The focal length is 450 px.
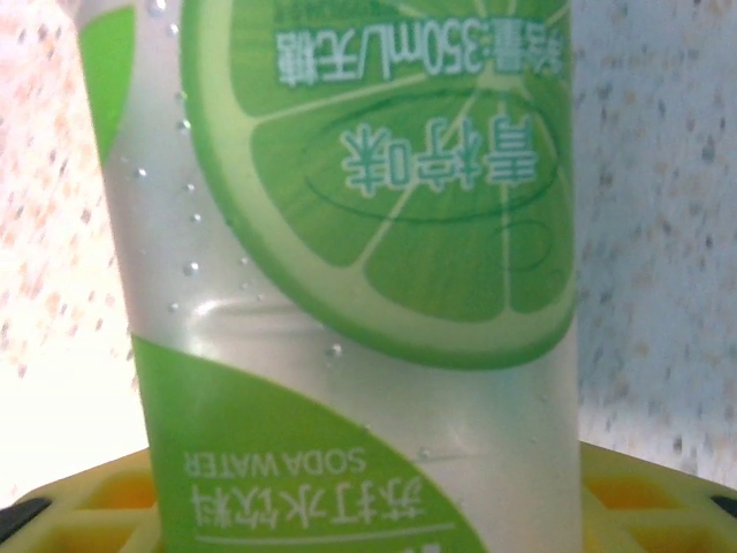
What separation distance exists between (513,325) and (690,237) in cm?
7.8

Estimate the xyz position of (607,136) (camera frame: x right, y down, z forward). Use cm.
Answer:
(5.2, -3.2, 9.8)

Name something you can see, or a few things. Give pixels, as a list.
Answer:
- green-labelled soda water bottle [347,289]

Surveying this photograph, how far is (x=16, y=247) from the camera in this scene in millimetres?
108

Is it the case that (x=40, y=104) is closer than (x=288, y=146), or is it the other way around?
(x=288, y=146)

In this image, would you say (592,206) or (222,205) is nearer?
(222,205)

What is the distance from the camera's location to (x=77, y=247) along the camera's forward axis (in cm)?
10.7

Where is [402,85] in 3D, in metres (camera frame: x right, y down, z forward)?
(0.003, -0.019, 0.045)

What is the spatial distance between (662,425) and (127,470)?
0.377 ft

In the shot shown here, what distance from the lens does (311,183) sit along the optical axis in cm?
4.6

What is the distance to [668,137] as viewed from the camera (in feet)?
0.32

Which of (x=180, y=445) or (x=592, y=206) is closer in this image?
(x=180, y=445)

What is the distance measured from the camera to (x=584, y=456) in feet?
0.24

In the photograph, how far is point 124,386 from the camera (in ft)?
0.37

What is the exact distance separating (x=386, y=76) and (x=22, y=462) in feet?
0.45

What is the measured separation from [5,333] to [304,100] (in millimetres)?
112

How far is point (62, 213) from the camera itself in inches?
4.19

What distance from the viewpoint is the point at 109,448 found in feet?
0.38
